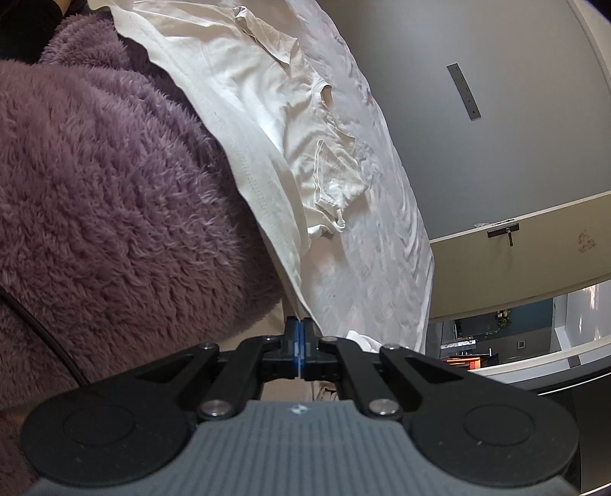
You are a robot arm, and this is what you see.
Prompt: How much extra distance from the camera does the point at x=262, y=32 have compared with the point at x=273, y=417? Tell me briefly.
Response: 422 mm farther.

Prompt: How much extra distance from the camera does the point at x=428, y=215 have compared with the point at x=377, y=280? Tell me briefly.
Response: 1365 mm farther.

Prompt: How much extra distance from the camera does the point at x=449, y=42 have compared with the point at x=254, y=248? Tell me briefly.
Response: 1238 mm farther.

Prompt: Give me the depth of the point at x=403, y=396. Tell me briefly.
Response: It's roughly 68 mm from the lens.

